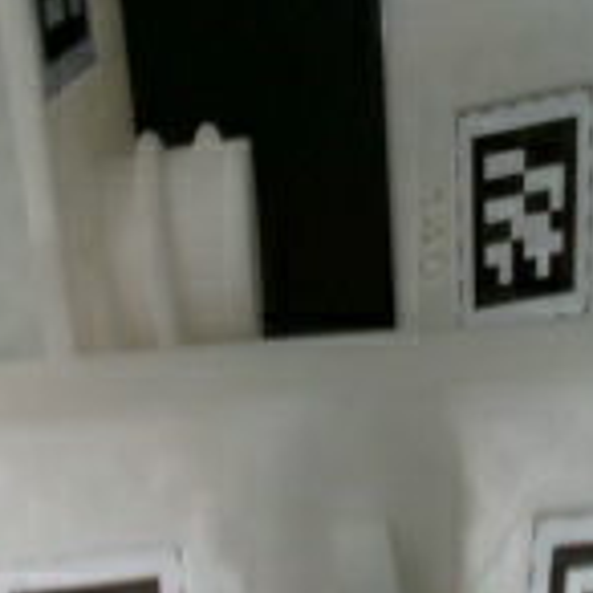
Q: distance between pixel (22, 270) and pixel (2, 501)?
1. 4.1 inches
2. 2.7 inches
2
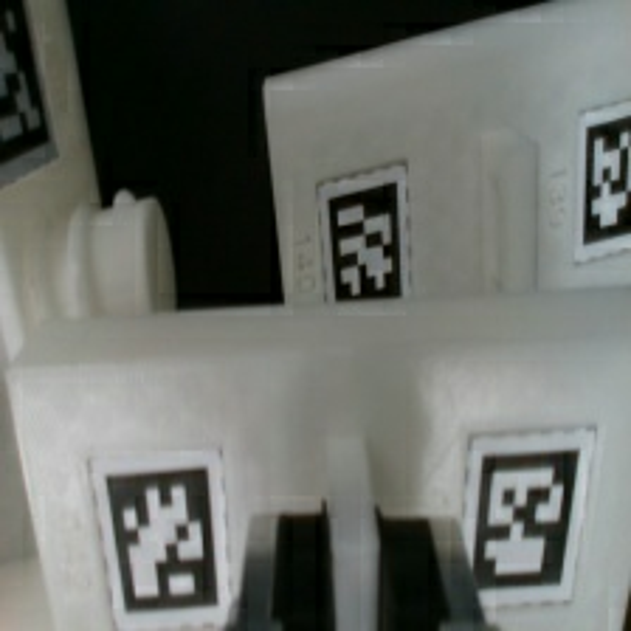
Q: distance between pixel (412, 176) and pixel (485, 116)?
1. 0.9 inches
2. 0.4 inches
1
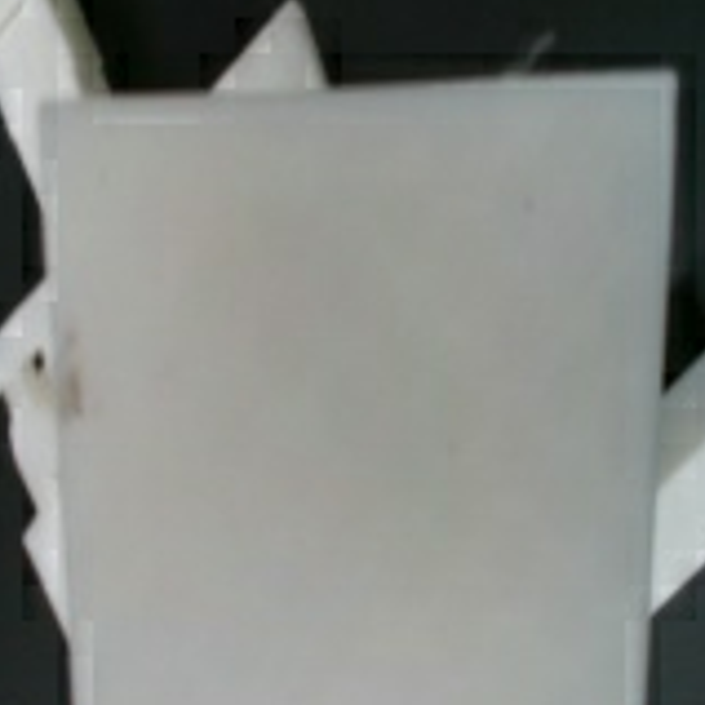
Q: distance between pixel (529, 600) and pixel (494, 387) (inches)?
0.5 inches
